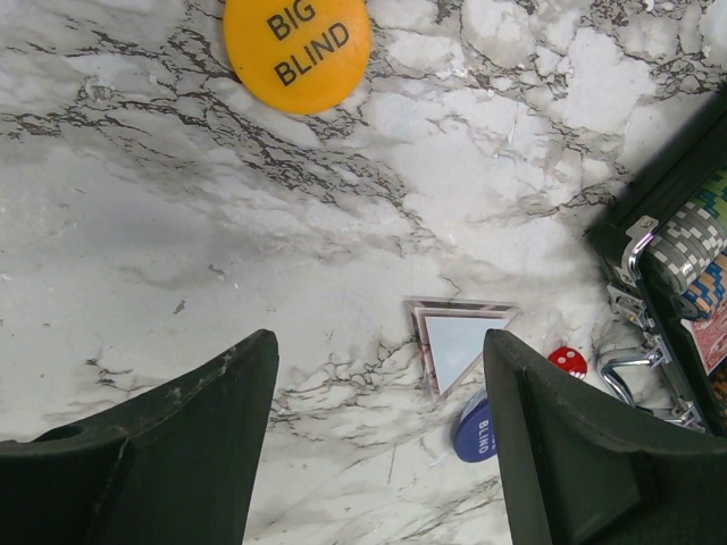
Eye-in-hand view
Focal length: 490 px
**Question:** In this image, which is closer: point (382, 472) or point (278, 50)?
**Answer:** Point (278, 50).

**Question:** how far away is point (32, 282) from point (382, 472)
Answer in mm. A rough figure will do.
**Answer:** Approx. 199 millimeters.

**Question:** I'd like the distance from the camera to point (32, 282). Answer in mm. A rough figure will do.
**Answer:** Approx. 168 millimeters.

